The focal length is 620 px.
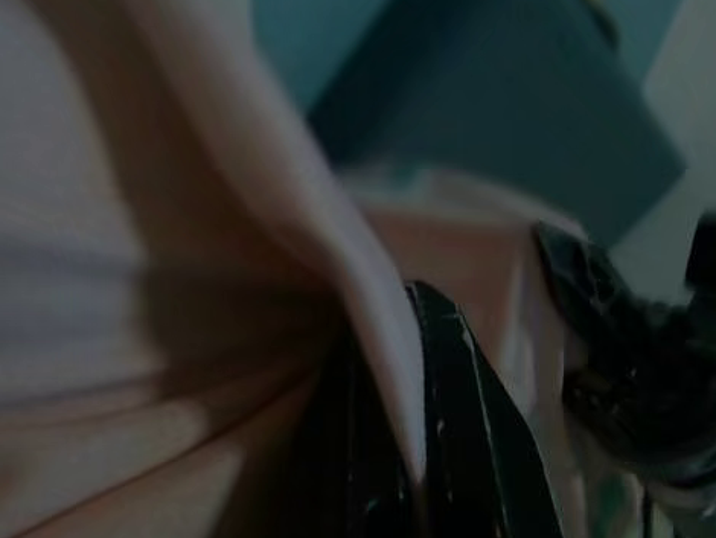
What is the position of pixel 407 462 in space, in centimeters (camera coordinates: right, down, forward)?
(0.5, 2.1, 6.9)

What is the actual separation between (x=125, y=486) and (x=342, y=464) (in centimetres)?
2.8

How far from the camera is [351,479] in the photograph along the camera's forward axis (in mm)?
67

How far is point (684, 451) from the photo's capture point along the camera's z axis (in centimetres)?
29.1

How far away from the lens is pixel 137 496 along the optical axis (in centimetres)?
7.5

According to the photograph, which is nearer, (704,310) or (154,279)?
(154,279)

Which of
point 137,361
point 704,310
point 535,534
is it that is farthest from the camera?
point 704,310

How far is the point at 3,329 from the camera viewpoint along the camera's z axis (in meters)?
0.079

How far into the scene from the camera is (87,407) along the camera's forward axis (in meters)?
0.084

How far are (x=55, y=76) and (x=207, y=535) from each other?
2.32 inches

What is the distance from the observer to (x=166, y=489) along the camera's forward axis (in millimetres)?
76

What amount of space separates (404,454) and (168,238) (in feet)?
0.146

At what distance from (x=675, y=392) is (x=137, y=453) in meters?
0.271

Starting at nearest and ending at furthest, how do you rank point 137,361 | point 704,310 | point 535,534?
1. point 535,534
2. point 137,361
3. point 704,310

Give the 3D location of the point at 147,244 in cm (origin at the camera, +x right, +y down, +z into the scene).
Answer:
(-3.0, -0.4, 8.8)

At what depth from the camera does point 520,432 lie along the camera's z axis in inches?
2.95

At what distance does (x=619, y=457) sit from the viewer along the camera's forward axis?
309 millimetres

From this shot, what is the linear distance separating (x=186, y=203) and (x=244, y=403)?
2.8 centimetres

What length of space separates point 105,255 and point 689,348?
26.6cm

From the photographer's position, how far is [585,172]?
84.3 cm

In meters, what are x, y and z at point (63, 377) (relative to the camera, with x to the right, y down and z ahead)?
(-0.039, 0.014, 0.083)

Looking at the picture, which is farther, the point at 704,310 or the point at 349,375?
the point at 704,310
